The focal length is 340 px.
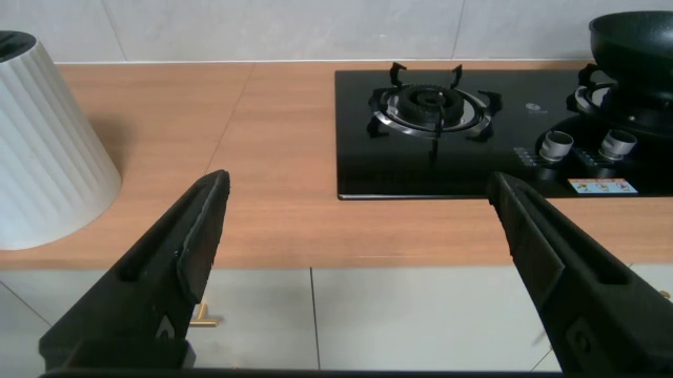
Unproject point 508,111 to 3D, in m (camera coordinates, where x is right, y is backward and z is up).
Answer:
(0.324, -0.654, 0.143)

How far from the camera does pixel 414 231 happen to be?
431 millimetres

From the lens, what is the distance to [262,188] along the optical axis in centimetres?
48.3

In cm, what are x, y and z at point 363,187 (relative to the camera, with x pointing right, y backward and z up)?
(3.7, -48.3, 0.0)

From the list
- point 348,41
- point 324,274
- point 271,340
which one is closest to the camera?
point 324,274

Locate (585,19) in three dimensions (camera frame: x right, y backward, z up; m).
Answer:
(0.588, -0.819, 0.399)

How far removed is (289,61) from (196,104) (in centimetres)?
28.0

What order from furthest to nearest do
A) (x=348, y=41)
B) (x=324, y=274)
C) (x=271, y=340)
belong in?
(x=348, y=41) → (x=271, y=340) → (x=324, y=274)

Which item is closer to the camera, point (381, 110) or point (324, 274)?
point (324, 274)

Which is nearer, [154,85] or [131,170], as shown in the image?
[131,170]

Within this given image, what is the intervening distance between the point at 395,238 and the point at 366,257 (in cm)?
4.6

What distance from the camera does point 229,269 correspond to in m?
0.429

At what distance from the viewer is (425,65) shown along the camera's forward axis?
2.730ft

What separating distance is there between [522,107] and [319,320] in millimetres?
544

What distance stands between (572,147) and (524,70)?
0.321 meters

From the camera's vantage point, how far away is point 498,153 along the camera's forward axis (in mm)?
549

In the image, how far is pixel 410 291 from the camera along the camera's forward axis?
48.7cm

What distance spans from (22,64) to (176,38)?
547 mm

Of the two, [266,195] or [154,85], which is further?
[154,85]

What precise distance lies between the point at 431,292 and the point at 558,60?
749 mm

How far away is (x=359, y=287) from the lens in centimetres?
47.3

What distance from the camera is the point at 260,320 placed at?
53.8 cm

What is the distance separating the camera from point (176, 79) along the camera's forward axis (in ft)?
2.472
